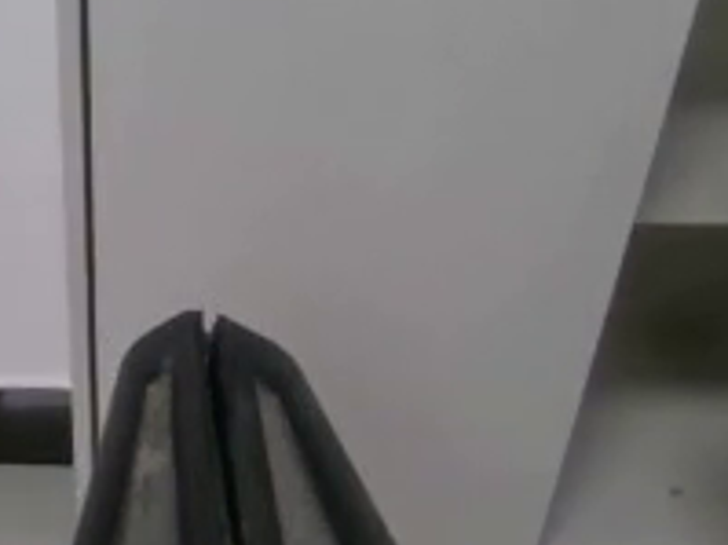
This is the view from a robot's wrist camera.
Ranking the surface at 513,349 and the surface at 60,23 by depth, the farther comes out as the surface at 513,349.
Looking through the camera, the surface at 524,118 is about 448 millimeters away.
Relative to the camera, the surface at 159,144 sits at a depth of 425 millimeters.
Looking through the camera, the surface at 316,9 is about 412 millimeters away.
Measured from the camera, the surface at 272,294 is 467 millimeters away.
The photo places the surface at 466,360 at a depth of 500 millimeters.
